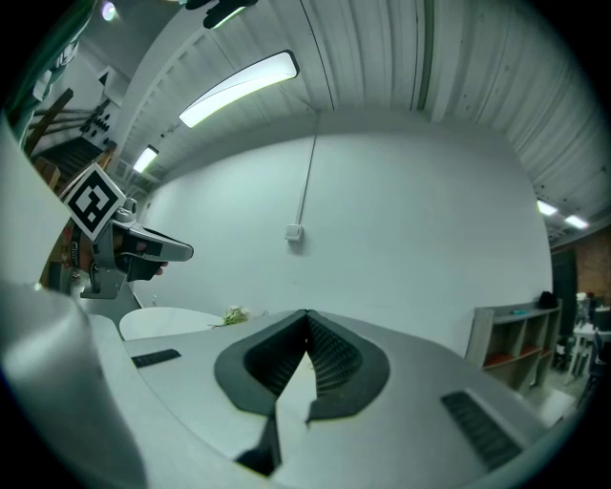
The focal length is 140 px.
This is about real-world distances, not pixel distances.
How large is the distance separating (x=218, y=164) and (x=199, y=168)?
1.562ft

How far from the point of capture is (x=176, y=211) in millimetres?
1424

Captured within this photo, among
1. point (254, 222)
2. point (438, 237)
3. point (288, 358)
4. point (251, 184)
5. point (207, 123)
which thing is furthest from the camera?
point (207, 123)

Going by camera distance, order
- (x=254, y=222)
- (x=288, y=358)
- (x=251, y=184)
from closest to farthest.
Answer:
(x=288, y=358), (x=254, y=222), (x=251, y=184)

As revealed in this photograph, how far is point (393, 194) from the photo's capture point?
2.279 ft

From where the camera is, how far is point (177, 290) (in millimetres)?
1046

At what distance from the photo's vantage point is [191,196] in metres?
1.37

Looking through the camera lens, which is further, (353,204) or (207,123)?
(207,123)

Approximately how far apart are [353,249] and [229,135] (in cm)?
196.2

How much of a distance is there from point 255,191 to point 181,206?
1197 mm

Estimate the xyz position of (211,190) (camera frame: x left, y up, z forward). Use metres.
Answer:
(0.949, 0.510, 1.234)

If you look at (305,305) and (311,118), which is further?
(311,118)

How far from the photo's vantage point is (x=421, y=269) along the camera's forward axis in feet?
1.84

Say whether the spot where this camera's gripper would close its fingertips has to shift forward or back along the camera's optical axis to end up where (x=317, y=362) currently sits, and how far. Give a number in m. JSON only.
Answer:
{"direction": "back", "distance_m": 0.021}

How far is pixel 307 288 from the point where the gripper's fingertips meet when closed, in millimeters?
629

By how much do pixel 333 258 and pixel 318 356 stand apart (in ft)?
2.09

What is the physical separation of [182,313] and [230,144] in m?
1.76

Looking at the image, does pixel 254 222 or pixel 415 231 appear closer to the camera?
pixel 415 231

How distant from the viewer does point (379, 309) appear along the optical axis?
57.9 centimetres

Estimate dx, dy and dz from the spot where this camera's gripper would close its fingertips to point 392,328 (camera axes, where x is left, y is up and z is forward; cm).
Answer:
(-39.7, -33.9, 43.0)

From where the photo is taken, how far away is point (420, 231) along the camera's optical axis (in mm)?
605

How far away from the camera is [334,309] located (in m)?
0.64

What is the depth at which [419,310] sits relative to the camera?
51.7 cm

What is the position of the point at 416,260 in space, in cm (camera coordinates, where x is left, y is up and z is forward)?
(-52.1, -8.8, 58.1)

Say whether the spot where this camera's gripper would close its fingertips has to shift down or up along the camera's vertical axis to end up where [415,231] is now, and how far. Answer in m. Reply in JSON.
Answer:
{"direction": "up", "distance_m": 0.103}

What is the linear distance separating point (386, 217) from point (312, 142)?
2.599ft

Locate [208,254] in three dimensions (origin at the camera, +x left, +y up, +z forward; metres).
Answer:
(0.773, -0.101, 1.002)
